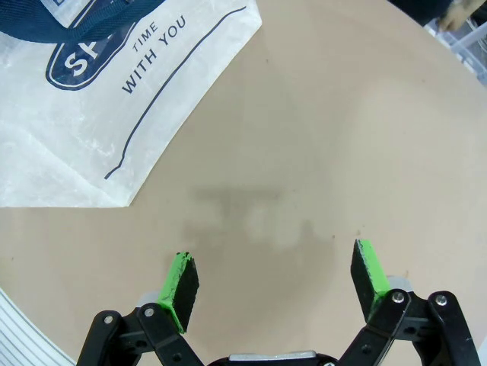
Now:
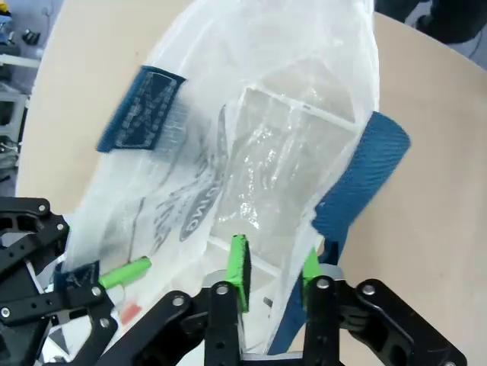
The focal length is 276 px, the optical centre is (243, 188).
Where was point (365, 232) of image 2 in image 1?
[240, 135]
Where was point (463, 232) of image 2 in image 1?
[389, 170]
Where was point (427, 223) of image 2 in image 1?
[335, 142]
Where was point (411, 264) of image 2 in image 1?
[310, 202]
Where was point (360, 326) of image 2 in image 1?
on the gripper
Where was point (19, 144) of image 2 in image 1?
out of view
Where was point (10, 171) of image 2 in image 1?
out of view
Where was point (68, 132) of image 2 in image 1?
out of view
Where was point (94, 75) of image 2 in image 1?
out of view
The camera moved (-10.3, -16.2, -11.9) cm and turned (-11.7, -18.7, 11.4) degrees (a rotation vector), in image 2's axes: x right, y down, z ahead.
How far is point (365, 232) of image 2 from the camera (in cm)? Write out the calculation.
In image 1: (240, 135)
Lens distortion: too large to triangulate
Estimated depth ≈ 34.5 cm
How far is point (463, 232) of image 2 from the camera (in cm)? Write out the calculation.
In image 1: (389, 170)
Lens distortion: too large to triangulate
Estimated depth ≈ 30.3 cm
